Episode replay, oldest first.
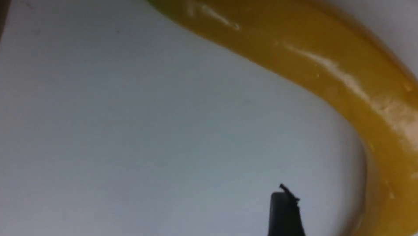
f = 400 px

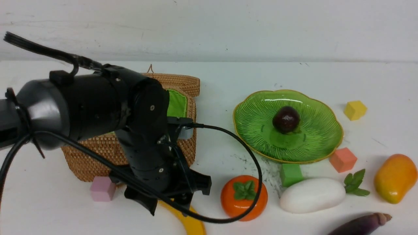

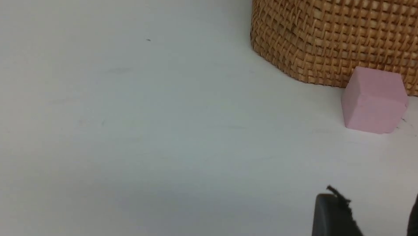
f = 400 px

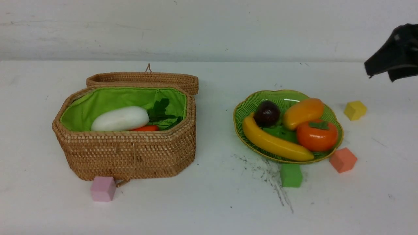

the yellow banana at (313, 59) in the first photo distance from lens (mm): 155
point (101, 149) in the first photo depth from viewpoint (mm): 190
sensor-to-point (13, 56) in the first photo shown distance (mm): 177
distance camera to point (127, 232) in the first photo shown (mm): 201
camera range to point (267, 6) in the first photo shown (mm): 151
